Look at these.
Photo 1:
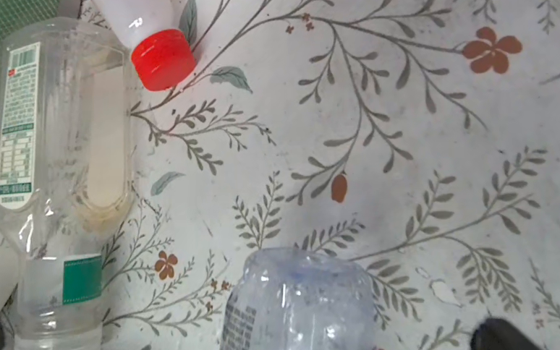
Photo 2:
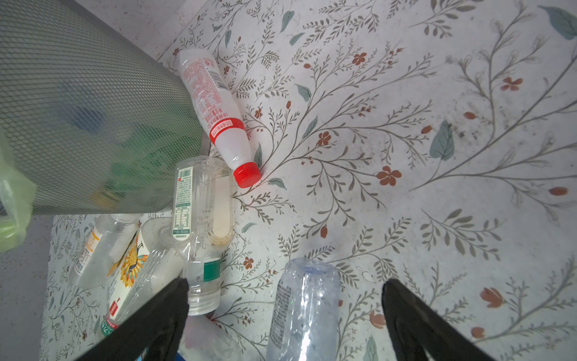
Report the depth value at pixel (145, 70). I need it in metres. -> 0.24 meters or so.
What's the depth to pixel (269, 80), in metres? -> About 0.28 meters from the camera.
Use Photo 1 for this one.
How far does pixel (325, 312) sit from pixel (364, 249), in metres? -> 0.04 meters or so.
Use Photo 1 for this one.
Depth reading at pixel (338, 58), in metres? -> It's about 0.22 meters away.
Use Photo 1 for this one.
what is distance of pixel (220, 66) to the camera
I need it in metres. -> It's about 0.25 meters away.
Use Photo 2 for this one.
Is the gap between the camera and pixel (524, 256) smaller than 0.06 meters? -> No.
